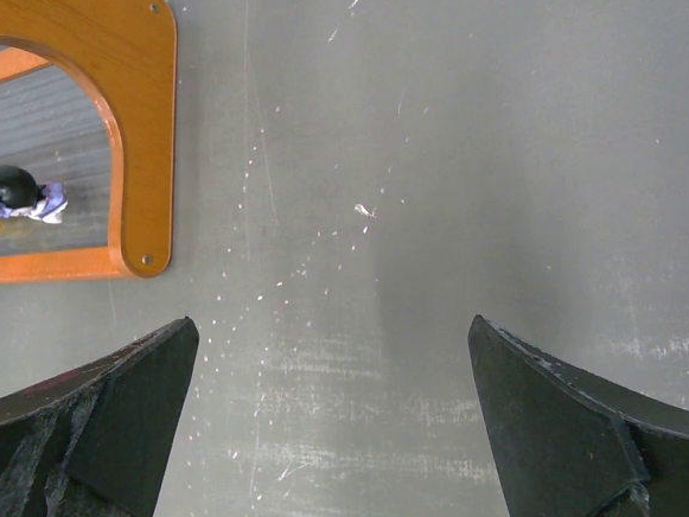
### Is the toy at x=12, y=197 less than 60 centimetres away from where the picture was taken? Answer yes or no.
Yes

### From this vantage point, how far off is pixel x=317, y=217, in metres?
Pixel x=317, y=217 sits about 0.263 metres away.

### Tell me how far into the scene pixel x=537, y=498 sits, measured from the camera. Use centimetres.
10.0 centimetres, roughly.

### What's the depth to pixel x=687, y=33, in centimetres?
I'd say 19.6 centimetres.

